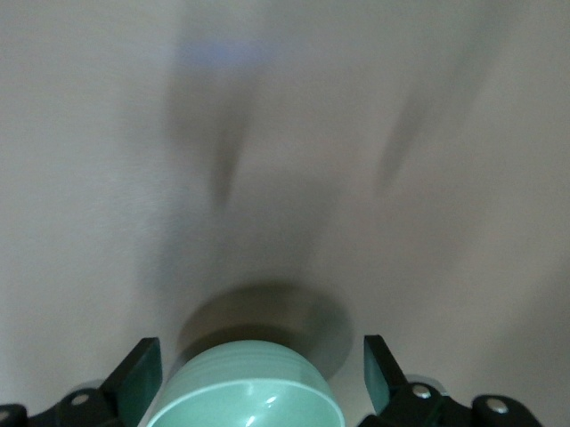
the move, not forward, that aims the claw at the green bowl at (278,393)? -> 0.5cm to the right and 8.7cm down, roughly.
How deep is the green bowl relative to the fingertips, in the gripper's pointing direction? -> 8.7cm or so.
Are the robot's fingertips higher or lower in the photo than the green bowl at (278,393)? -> In the photo, the robot's fingertips appear higher than the green bowl at (278,393).
